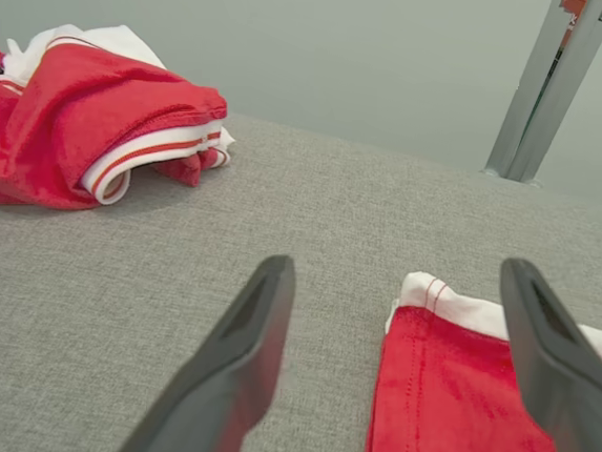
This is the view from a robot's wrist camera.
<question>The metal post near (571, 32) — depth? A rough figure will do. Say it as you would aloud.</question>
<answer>Fifty-nine centimetres</answer>
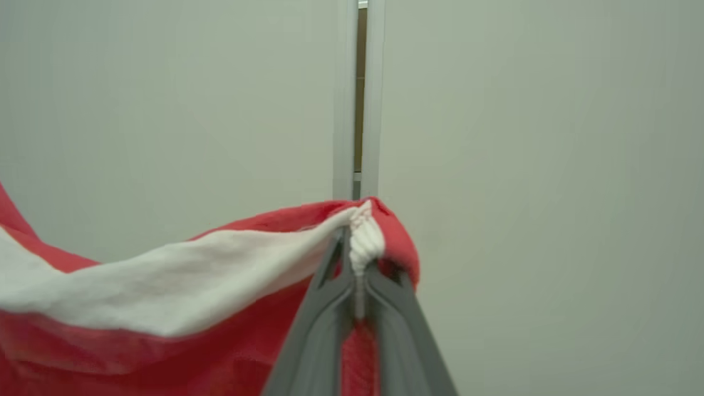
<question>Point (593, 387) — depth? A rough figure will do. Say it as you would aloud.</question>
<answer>Fifty-six centimetres</answer>
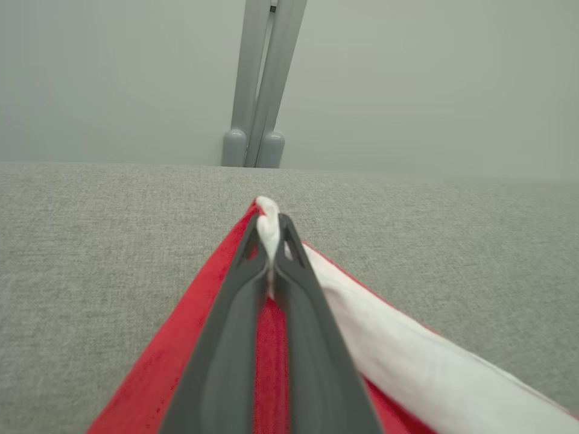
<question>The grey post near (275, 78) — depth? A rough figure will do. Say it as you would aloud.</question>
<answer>Forty-three centimetres</answer>
